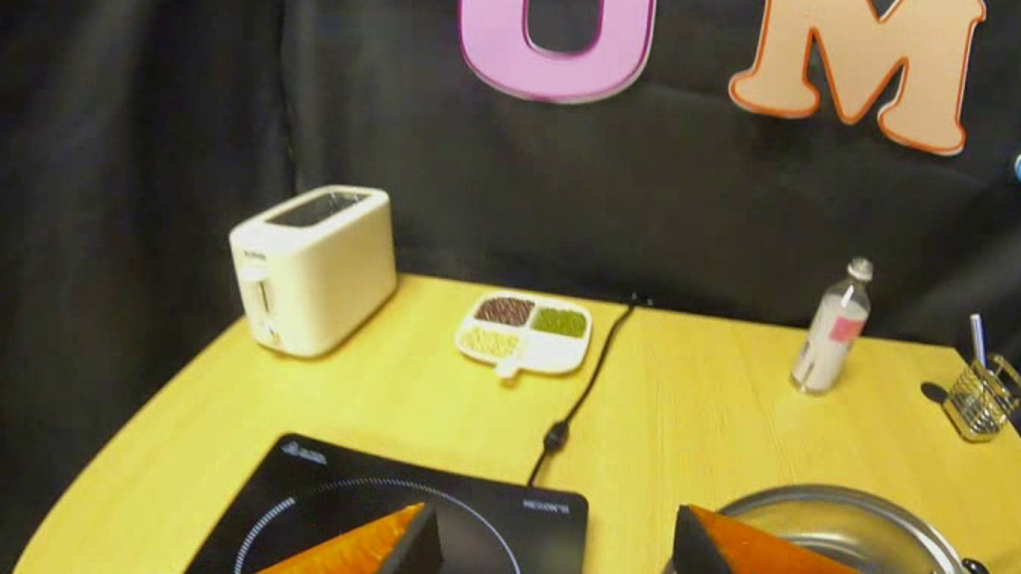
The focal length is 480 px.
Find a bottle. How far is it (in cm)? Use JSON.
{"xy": [843, 305], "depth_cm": 48.9}
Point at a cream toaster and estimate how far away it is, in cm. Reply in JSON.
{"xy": [311, 247], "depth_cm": 47.2}
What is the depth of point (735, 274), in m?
0.636
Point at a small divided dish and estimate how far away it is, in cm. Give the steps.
Pixel: (527, 330)
Edges: (460, 326), (588, 348)
Size in pixels = √((588 - 460)² + (348 - 326)²) = 130 px
Actual size ≈ 16.3 cm
Depth = focal length · actual size / size in pixels = 480 · 16.3 / 130 = 60.2 cm
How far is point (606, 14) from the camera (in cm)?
46.7
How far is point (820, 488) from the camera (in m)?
0.306
